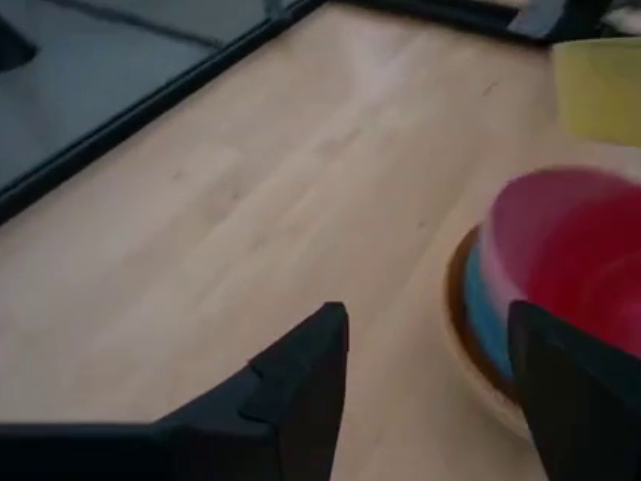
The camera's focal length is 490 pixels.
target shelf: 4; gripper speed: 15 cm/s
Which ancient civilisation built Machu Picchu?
Machu Picchu was built by the Inca.
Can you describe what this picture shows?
A dark gripper is above a light wood-look surface, with a stack of colourful bowls on the right and a yellow container behind them.
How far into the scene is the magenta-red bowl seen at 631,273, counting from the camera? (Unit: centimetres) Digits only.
28
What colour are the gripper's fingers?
Black
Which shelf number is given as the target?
The target shelf is number 4.
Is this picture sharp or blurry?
Blurry
